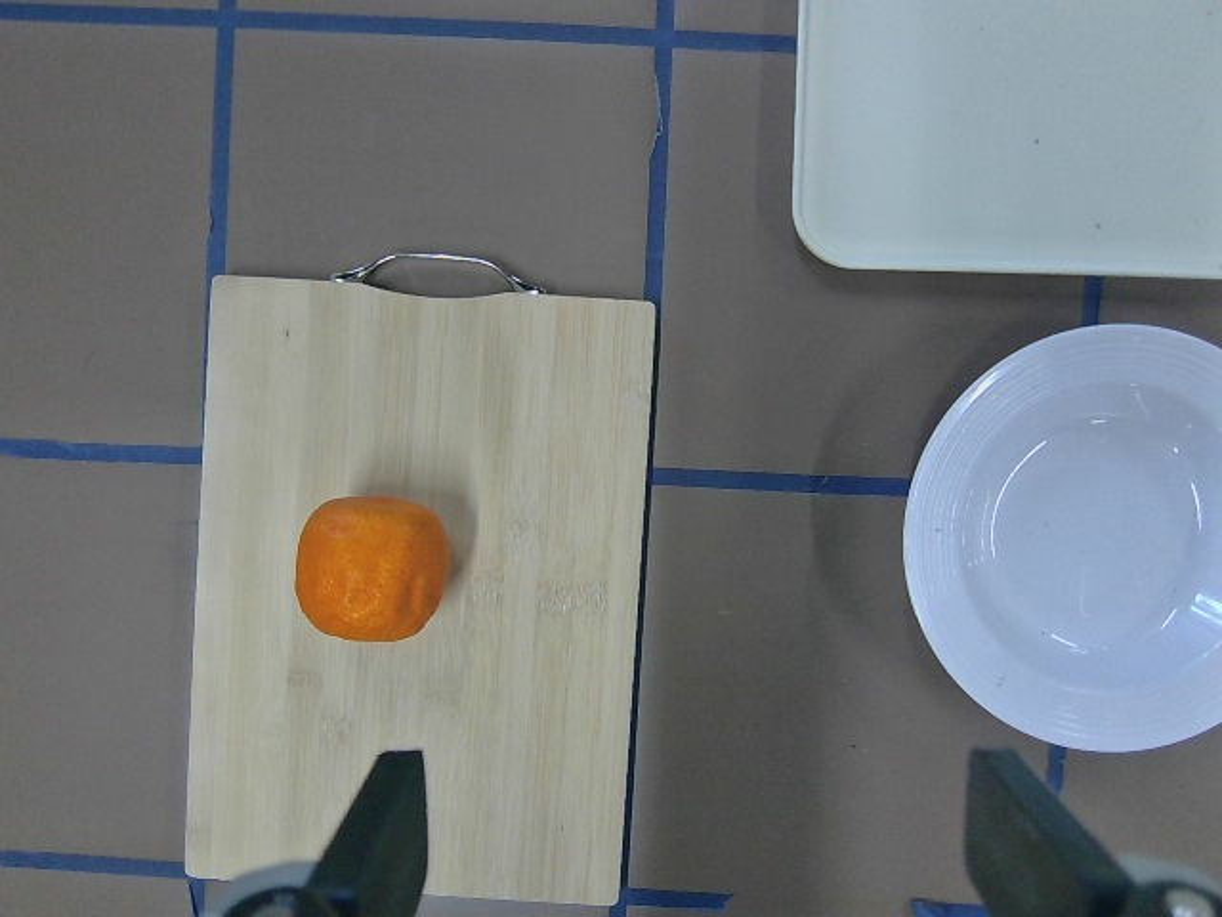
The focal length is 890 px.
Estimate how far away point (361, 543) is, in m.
0.421
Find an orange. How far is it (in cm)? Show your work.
Pixel: (371, 553)
Endpoints: (296, 569), (449, 569)
Apparent size = 449 - 296 = 153 px
Physical size: about 7.3 cm
Distance from the camera = focal length * physical size / apparent size = 890 * 7.3 / 153 = 42.5 cm
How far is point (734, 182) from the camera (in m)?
0.486
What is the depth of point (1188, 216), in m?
0.482
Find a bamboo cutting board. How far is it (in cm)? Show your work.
Pixel: (489, 409)
Endpoints: (198, 577), (636, 603)
Apparent size = sqrt((636 - 198)^2 + (603 - 577)^2) = 439 px
Physical size: about 24.3 cm
Distance from the camera = focal length * physical size / apparent size = 890 * 24.3 / 439 = 49.3 cm
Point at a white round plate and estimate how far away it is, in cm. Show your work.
Pixel: (1062, 524)
Endpoints: (1062, 333), (1062, 744)
Apparent size = 744 - 333 = 411 px
Physical size: about 21.5 cm
Distance from the camera = focal length * physical size / apparent size = 890 * 21.5 / 411 = 46.6 cm
